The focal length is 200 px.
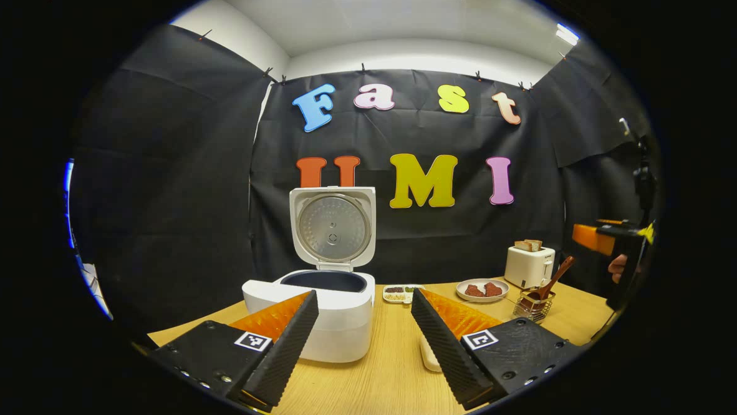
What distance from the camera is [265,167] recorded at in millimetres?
923

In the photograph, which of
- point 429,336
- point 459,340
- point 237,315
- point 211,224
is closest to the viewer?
point 459,340

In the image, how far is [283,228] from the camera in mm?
917

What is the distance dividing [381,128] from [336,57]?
3.398 ft

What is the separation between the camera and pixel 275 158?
0.933m

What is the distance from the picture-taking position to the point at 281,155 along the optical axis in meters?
0.937

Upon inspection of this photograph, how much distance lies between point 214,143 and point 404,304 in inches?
41.49

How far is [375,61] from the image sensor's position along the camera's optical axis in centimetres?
100.9

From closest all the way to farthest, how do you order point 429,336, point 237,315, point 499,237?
point 429,336, point 237,315, point 499,237

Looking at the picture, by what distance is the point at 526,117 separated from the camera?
0.775m

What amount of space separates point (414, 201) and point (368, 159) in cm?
31.2

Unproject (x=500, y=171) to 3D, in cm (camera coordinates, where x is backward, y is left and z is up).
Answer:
(-83.1, -66.5, 20.6)

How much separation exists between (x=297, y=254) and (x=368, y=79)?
3.818ft

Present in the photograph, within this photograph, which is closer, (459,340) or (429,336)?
(459,340)

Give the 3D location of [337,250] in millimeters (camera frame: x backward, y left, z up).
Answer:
(-512, 84, -130)

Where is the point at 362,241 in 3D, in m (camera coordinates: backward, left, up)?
(-0.494, 0.015, -0.098)

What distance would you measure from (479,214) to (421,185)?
334mm

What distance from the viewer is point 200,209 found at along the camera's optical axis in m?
0.618

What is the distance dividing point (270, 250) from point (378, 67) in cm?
141.3

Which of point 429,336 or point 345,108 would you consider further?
point 345,108

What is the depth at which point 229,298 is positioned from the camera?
27.22 inches

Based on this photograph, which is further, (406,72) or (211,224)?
(406,72)

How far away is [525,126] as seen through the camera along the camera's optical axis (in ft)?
2.561
